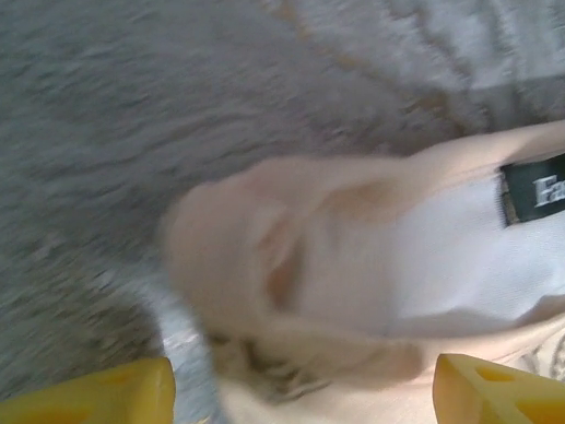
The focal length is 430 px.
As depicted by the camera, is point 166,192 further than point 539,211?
No

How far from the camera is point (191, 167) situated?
3.43 inches

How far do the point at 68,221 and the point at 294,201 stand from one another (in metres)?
0.043

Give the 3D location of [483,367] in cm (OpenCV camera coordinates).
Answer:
(3.9, 3.0, 8.0)

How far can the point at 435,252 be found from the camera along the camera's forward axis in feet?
0.334

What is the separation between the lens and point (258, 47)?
8.5cm

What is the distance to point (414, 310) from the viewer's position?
0.102m

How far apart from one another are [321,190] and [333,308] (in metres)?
0.026

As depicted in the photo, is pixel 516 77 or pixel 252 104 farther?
pixel 516 77

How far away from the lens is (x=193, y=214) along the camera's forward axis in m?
0.085

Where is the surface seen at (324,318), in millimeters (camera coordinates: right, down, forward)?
(9, 23, 92)

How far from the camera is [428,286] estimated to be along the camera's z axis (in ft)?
0.337

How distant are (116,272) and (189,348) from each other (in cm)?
2.6

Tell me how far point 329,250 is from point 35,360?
0.063 meters

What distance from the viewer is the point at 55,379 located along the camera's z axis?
0.288ft

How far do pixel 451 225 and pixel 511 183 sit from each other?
0.064 ft

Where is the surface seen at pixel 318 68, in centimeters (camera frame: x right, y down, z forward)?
(0.8, -3.1, 9.2)

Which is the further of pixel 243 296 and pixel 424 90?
pixel 424 90

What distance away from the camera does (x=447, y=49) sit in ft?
0.342

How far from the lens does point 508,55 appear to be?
11.3 centimetres
